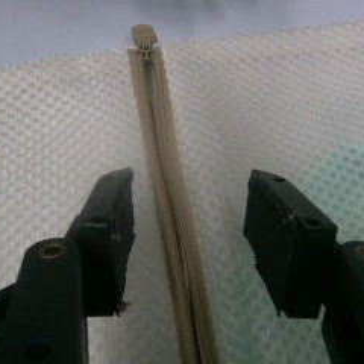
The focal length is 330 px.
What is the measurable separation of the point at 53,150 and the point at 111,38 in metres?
0.065

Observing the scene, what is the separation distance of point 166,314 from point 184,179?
0.052 metres

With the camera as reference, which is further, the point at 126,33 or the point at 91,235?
the point at 126,33

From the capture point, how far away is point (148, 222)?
124mm

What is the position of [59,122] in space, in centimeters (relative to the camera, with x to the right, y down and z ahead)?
(-5.3, -2.6, 13.9)

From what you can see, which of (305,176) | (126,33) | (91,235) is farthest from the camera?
(126,33)

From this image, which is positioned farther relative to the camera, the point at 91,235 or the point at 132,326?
the point at 132,326

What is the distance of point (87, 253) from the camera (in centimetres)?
7.1

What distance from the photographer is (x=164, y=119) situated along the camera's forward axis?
144 mm

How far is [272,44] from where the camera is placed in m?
0.164

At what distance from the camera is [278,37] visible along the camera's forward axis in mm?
166

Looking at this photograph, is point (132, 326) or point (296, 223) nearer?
point (296, 223)

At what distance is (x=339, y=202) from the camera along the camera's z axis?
0.413 ft

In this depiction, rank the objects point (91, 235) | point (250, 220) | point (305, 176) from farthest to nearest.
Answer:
point (305, 176) → point (250, 220) → point (91, 235)

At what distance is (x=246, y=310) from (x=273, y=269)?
4.5cm

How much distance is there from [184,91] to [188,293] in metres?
0.087

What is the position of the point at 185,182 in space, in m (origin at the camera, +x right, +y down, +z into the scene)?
(0.001, 0.000, 0.136)

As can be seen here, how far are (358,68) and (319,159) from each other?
58 mm

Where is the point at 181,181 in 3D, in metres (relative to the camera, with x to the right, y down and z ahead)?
(-0.001, 0.000, 0.135)

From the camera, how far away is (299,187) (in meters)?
0.129

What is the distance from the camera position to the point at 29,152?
0.135 meters

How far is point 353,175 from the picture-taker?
0.462 feet

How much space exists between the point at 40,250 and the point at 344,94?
151mm
